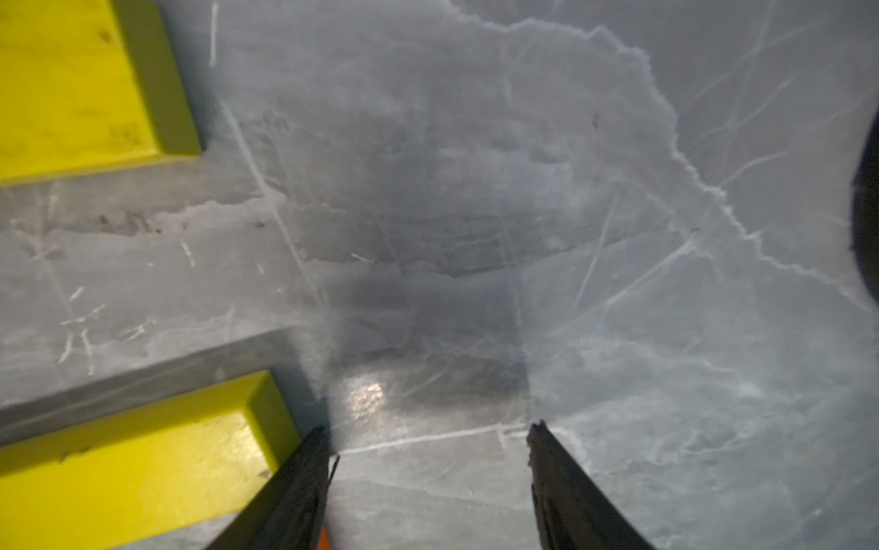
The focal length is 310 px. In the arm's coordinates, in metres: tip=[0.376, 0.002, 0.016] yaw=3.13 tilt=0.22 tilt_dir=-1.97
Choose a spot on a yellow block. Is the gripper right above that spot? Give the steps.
Yellow block: pixel (154, 468)
Going straight down, the gripper lands at: (430, 431)
Error right in the image: about -0.072 m
Error up in the image: about 0.007 m, after correcting for the viewing angle (in raw pixels, the point is below the landing spot)
Image right, in the arm's axes = (cos(yaw), sin(yaw)) = (cos(3.13), sin(3.13)) = (-1.000, 0.012)
Image up, in the arm's axes = (-sin(yaw), cos(yaw)) = (-0.012, -1.000)
Move = error right * image right + error up * image up = -0.072 * (-1.000, 0.012) + 0.007 * (-0.012, -1.000) = (0.072, -0.008) m
New position = tip + move = (0.376, 0.002) + (0.072, -0.008) = (0.448, -0.006) m
Length of the move = sqrt(0.072^2 + (-0.008)^2) = 0.072 m
Lined up (within 0.02 m)? 0.072 >= 0.02, so no
